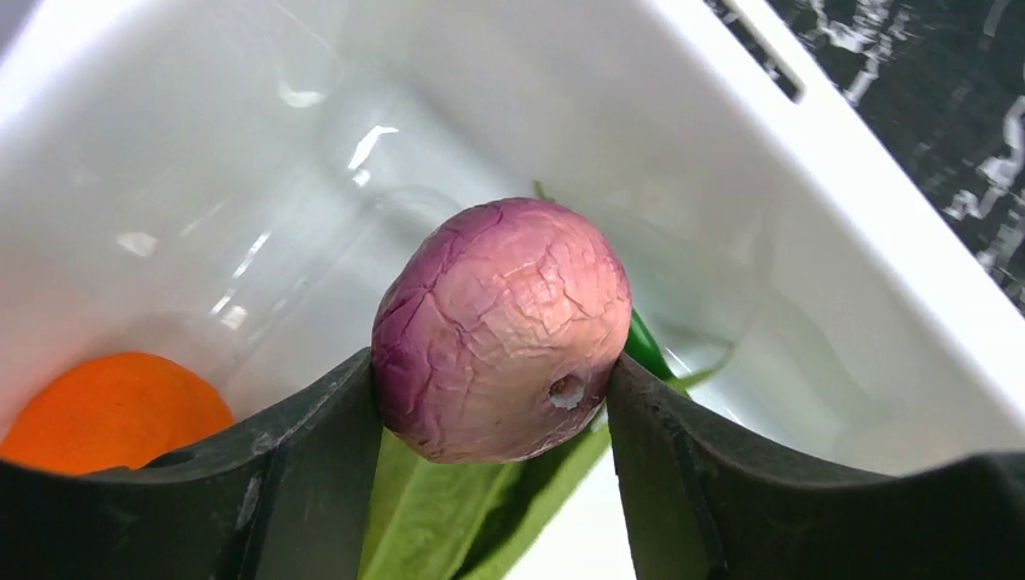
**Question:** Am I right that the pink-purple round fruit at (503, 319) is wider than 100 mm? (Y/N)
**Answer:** N

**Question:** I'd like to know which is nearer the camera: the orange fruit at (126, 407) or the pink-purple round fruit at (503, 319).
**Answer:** pink-purple round fruit

